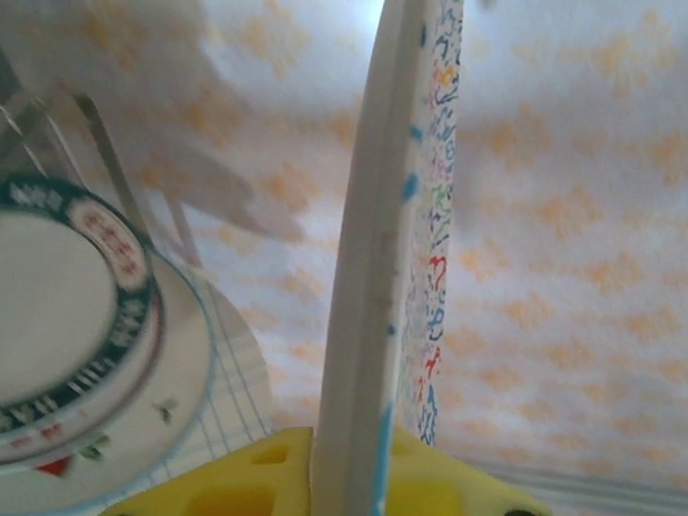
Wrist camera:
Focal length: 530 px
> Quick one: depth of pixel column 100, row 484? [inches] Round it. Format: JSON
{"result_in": 12}
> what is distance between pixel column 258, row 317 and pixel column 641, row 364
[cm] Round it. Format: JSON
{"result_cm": 45}
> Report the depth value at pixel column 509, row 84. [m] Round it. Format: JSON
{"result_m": 0.38}
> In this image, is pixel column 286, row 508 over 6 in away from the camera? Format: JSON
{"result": false}
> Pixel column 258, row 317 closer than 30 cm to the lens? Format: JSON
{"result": false}
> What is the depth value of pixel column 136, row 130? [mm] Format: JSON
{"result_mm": 459}
